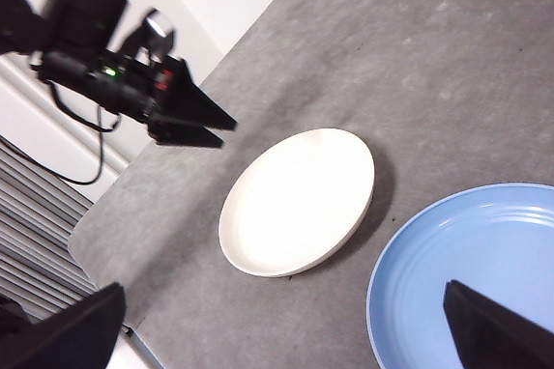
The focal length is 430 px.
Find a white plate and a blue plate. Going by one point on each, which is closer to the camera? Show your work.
White plate: at (301, 199), depth ≈ 50.6 cm
Blue plate: at (507, 240), depth ≈ 35.7 cm
Depths: 35.7 < 50.6
Answer: blue plate
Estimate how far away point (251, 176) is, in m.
0.559
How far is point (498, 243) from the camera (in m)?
0.359
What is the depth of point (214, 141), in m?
0.494
